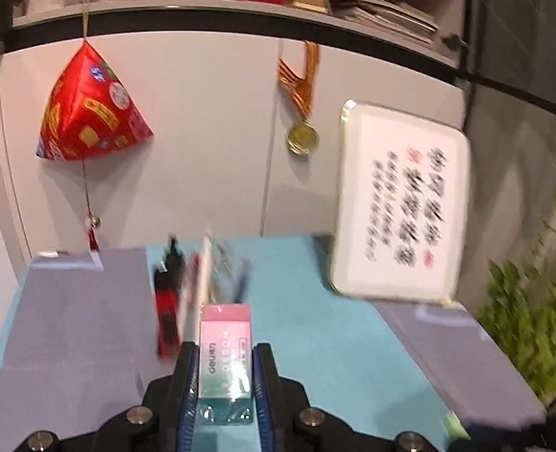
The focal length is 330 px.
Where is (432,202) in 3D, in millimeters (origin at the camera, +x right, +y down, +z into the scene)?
(205, -36, 401)

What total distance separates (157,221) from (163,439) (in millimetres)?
619

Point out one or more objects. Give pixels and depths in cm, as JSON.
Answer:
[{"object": "printed sleeve", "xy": [226, 358], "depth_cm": 10.8}, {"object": "red-and-black marker", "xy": [167, 304], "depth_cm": 20.3}, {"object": "white pen", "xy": [203, 280], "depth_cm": 21.3}]

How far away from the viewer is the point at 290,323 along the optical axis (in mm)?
342

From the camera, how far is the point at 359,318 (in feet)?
1.198

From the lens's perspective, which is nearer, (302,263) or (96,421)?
(96,421)

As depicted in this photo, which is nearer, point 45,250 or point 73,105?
point 73,105

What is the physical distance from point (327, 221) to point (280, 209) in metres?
0.130

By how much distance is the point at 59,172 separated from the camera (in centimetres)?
51.3

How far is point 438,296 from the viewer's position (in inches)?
16.10

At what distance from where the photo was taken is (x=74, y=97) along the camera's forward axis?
368 millimetres

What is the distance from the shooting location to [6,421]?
6.49 inches

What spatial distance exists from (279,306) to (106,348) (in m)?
0.194

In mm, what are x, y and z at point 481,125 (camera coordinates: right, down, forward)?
(588, -302, 778)

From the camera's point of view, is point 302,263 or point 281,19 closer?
point 302,263

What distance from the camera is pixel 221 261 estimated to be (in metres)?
0.211

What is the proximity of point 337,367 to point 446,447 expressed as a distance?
0.458 feet

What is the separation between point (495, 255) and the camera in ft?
2.506
